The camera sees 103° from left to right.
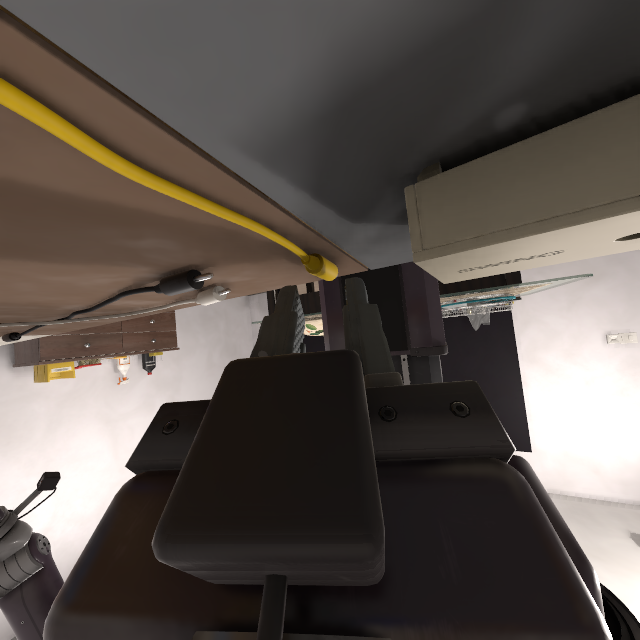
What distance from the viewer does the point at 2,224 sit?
8.2cm

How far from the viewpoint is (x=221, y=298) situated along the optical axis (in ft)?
0.662

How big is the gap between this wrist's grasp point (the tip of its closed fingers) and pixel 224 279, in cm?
7.7

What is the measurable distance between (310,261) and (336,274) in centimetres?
3.4

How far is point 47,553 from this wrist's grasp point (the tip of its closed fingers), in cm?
71.6

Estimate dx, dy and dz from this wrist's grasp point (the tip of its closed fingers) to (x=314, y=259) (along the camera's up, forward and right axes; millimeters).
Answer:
(21, -20, -5)

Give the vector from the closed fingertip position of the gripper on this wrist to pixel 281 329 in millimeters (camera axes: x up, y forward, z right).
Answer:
(-16, -40, -20)

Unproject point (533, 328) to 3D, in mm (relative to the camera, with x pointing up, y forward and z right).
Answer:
(-89, 2651, 2226)

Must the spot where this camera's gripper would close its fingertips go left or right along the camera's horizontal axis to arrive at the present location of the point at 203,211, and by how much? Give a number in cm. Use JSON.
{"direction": "left", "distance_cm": 4.2}

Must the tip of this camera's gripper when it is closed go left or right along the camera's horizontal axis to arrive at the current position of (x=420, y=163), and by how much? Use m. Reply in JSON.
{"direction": "right", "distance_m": 0.027}

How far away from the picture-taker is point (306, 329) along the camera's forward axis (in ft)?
6.794

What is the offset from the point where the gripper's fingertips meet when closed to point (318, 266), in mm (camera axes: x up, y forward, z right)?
(18, -15, -3)

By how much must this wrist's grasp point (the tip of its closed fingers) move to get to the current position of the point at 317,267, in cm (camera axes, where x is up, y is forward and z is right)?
(1.8, -1.5, -0.4)

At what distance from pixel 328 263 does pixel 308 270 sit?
1.3 cm

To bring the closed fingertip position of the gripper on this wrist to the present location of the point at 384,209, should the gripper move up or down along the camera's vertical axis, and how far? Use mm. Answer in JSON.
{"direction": "up", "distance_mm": 32}

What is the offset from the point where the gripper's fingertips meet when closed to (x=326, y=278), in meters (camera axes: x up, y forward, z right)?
(0.014, 0.002, 0.002)

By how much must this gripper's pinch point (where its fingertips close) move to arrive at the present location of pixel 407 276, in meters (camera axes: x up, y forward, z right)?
(0.070, 0.318, 0.161)

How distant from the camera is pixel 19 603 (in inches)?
16.12

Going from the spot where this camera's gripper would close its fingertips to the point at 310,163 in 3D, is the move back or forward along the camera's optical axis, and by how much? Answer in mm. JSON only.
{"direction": "back", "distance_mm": 89}
